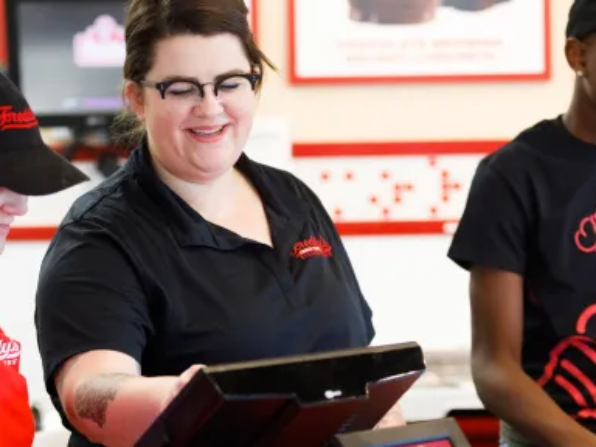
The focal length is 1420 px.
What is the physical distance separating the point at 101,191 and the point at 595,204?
1181 millimetres

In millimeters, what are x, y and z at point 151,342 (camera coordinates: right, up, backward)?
(-234, -189, -2253)

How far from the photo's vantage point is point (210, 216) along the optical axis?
240 cm

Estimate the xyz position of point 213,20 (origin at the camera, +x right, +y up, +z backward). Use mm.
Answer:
(-136, 327, -2282)

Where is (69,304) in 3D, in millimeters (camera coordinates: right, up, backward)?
(-353, -126, -2177)

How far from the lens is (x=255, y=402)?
1.51m

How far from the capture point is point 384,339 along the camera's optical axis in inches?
185

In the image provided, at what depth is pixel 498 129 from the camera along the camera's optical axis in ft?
15.7

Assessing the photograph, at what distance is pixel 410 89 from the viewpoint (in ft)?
15.7

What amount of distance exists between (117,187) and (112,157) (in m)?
2.34

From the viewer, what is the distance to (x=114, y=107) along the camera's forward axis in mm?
4696

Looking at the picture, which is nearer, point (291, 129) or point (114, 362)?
point (114, 362)

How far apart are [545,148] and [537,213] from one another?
16 centimetres

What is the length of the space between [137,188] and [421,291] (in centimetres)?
250

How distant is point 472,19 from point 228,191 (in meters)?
2.49

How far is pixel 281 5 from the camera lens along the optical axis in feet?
15.6

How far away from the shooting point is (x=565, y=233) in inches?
119

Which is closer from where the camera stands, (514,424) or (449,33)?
(514,424)

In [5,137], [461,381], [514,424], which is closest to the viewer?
[5,137]

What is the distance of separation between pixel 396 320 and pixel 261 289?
246cm

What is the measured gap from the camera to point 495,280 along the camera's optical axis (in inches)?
118

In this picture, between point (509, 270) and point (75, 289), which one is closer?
point (75, 289)

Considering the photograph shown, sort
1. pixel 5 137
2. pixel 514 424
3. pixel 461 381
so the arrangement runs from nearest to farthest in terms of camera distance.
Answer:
pixel 5 137 → pixel 514 424 → pixel 461 381
